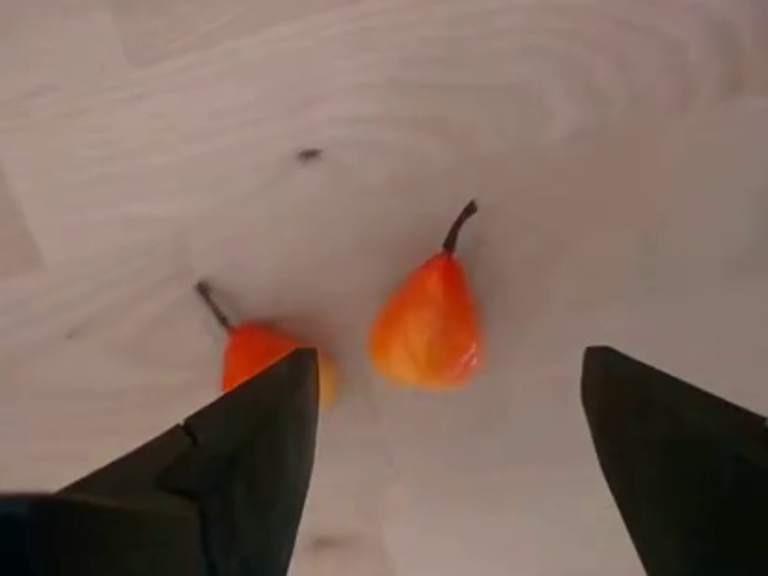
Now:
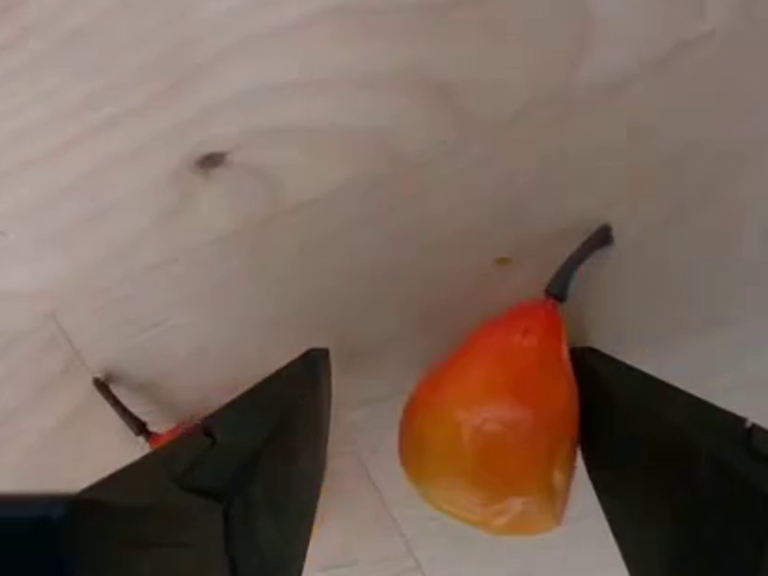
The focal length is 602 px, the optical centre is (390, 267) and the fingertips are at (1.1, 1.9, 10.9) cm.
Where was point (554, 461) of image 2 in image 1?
[459, 349]
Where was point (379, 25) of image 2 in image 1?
[423, 93]
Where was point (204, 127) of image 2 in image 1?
[310, 134]
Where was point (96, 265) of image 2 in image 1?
[218, 207]
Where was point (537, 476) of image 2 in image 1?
[450, 358]
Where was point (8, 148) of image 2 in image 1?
[182, 125]
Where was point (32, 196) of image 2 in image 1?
[188, 157]
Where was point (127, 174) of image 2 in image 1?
[255, 154]
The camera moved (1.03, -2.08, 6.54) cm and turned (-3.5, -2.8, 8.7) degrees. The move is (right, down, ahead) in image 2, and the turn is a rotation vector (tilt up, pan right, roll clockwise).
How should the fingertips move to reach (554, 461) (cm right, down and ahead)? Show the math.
Match in image 1: (459, 349)
Lens distortion: small
With the camera's turn undone = (459, 349) rotated by (3.5, 2.8, -8.7) degrees = (497, 299)
Parallax in y = 299 - 461 = -162 px
Pixels from centre = 299 - 267 = 32 px
Depth = (focal length × move down - pixels from centre × move ahead) / parallax = (602 × (-2.08) - 32 × 6.54) / (-162) = (-1252.16 - 209.28) / (-162) = -1461.44 / (-162) = 9.0 cm
Right of the camera = (x - centre x) × depth / focal length = (554 - 390) × 9.0 / 602 = 2.5 cm
Down from the camera = (y - centre y) × depth / focal length = (461 - 267) × 9.0 / 602 = 2.9 cm
From the fingertips = (right, down, depth) - fingertips = (2.5, 2.9, 9.0) - (1.1, 1.9, 10.9) = (1.4, 1.0, -1.9) cm
Is that point where the fingertips would close? yes
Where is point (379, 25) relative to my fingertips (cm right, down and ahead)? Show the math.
Match in image 1: (423, 93)
Lens distortion: small
With the camera's turn undone = (423, 93) rotated by (3.5, 2.8, -8.7) degrees = (423, 47)
Parallax in x = 423 - 379 = 44 px
Pixels from centre = 423 - 390 = 33 px
Depth = (focal length × move right - pixels from centre × move ahead) / parallax = (602 × 1.03 - 33 × 6.54) / 44 = (620.06 - 215.82) / 44 = 404.24 / 44 = 9.2 cm
Right of the camera = (x - centre x) × depth / focal length = (379 - 390) × 9.2 / 602 = -0.2 cm
Down from the camera = (y - centre y) × depth / focal length = (25 - 267) × 9.2 / 602 = -3.7 cm
From the fingertips = (right, down, depth) - fingertips = (-0.2, -3.7, 9.2) - (1.1, 1.9, 10.9) = (-1.3, -5.6, -1.7) cm
Is that point where the fingertips would close? no
